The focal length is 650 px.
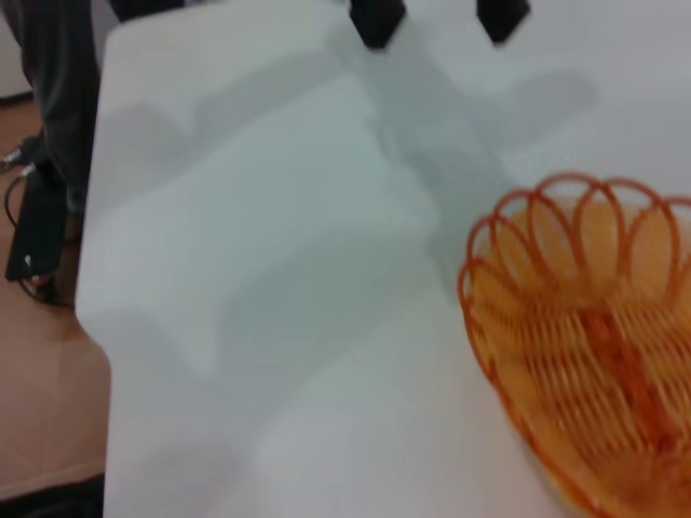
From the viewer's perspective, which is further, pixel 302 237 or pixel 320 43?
pixel 320 43

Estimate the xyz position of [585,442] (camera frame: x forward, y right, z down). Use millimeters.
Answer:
(283, 100, 78)

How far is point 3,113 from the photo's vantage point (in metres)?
1.977

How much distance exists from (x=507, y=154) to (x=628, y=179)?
0.254 ft

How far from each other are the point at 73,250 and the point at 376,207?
1.245 meters

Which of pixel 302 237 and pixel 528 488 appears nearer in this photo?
pixel 528 488

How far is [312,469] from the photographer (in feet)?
1.000

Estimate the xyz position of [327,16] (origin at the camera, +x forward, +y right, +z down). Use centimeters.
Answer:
(60.5, -2.3, -22.5)

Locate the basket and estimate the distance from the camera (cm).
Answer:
(588, 368), 30.6 cm

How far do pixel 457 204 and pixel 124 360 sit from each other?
0.219 m

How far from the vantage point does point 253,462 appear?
1.018 ft

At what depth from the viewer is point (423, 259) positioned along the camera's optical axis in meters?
0.388

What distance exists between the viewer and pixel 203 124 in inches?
20.01

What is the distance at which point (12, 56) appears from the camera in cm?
193.2

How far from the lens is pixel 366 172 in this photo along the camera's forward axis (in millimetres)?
448

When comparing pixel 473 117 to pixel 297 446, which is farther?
pixel 473 117

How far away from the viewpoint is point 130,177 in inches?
18.57

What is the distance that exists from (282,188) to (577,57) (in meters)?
0.258
